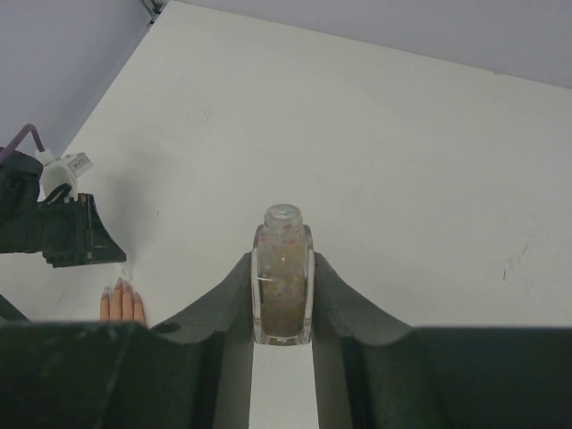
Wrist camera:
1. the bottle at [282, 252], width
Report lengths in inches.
My estimate is 0.8 inches.
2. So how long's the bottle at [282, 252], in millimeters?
close to 48 millimeters
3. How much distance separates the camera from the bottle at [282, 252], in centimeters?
I'd say 11.3 centimeters.
